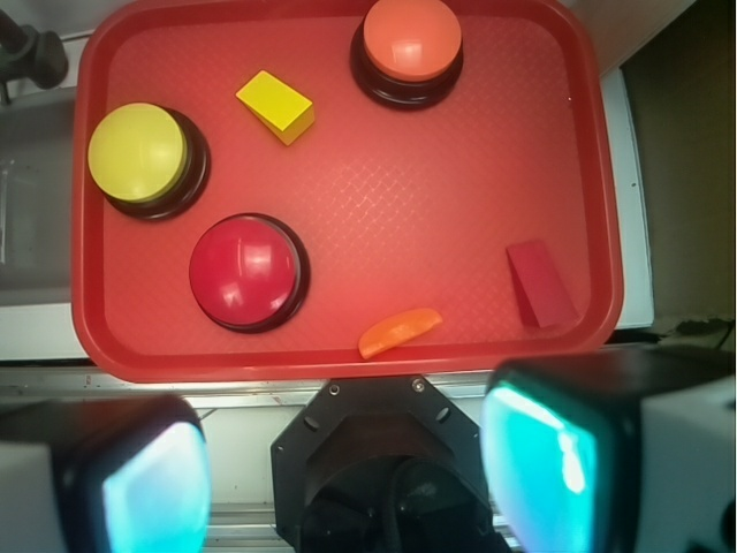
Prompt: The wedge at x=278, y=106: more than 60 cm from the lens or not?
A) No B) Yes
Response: A) No

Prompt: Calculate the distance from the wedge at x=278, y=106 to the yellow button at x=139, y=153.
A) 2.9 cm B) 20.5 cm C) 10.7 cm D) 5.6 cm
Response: C) 10.7 cm

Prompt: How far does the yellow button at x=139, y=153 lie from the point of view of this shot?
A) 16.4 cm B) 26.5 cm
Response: B) 26.5 cm

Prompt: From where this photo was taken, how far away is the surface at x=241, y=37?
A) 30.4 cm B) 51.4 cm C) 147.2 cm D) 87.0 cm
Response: A) 30.4 cm

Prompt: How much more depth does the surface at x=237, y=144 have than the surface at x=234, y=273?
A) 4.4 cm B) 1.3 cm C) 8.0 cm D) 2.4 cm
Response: A) 4.4 cm

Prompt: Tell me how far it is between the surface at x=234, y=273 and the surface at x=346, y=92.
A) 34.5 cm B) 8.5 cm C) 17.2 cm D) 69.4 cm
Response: C) 17.2 cm

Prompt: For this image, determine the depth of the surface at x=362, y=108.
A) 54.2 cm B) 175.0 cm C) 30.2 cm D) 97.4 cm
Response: C) 30.2 cm

